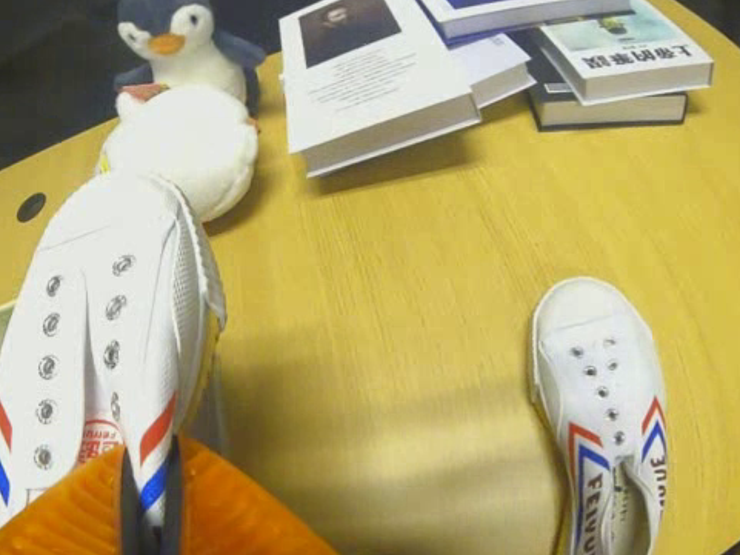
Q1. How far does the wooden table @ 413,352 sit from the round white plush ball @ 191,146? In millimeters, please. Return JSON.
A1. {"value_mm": 276}

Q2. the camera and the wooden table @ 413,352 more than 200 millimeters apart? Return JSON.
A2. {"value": true}

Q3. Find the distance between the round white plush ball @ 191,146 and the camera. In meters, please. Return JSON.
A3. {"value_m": 0.415}

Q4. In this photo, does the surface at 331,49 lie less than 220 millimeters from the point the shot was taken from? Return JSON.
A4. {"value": false}

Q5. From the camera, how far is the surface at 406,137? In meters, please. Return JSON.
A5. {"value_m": 0.411}

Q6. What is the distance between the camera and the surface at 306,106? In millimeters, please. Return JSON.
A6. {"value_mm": 440}

